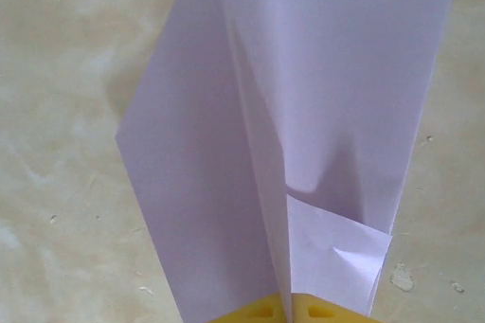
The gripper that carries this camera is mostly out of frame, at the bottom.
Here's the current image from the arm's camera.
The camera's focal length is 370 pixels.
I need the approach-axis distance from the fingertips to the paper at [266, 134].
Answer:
Approximately 5.0 cm.
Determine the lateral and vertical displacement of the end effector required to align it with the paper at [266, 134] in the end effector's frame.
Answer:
Left by 0.7 cm, up by 2.9 cm.
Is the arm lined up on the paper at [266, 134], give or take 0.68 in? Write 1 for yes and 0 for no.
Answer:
0
